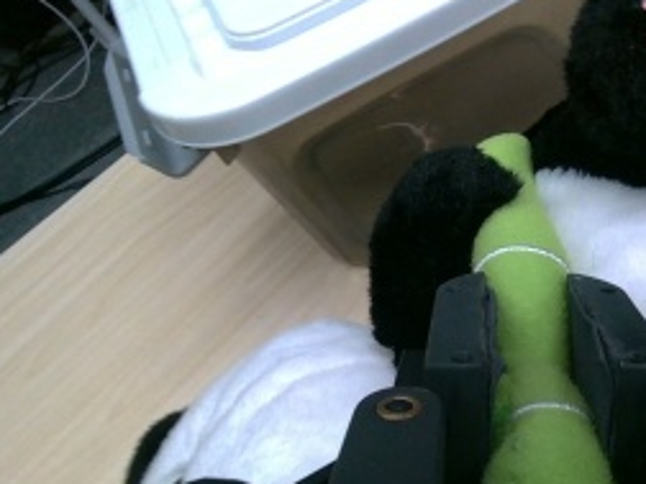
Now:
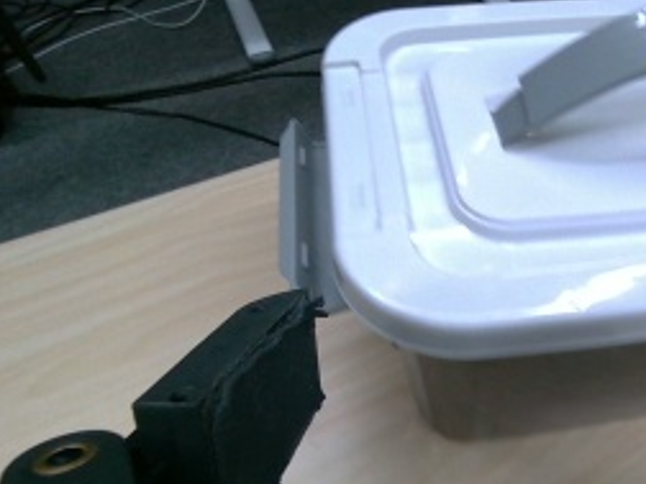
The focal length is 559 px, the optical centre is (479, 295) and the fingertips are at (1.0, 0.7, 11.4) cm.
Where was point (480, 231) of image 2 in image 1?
[250, 47]
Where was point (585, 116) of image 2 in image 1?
out of view
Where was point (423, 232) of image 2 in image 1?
[209, 67]
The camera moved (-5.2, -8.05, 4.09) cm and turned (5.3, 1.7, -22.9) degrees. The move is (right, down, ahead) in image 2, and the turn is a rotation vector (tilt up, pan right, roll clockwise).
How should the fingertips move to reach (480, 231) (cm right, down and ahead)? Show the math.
In image 1: (250, 47)
Lens distortion: small
With the camera's turn undone = (250, 47) rotated by (-5.3, -1.7, 22.9) degrees = (342, 34)
Parallax in y = 34 - 231 = -197 px
Pixels from centre = 34 - 295 = -261 px
Depth = (focal length * move down - pixels from centre * move ahead) / parallax = (559 * (-8.05) - (-261) * 4.09) / (-197) = (-4499.95 - (-1067.49)) / (-197) = -3432.46 / (-197) = 17.4 cm
Right of the camera = (x - centre x) * depth / focal length = (480 - 479) * 17.4 / 559 = 0.0 cm
Down from the camera = (y - centre y) * depth / focal length = (231 - 295) * 17.4 / 559 = -2.0 cm
Offset = (right, down, depth) - fingertips = (0.0, -2.0, 17.4) - (1.0, 0.7, 11.4) = (-1.0, -2.7, 6.0) cm
Between the fingers? no
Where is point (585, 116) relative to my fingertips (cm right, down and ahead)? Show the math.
In image 1: out of view, so can't triangulate
Depth: about 20.3 cm
Right of the camera = (x - centre x) * depth / focal length = (585 - 479) * 20.3 / 559 = 3.8 cm
Down from the camera = (y - centre y) * depth / focal length = (116 - 295) * 20.3 / 559 = -6.5 cm
Offset = (right, down, depth) - fingertips = (3.8, -6.5, 20.3) - (1.0, 0.7, 11.4) = (2.8, -7.2, 8.9) cm
Between the fingers? no
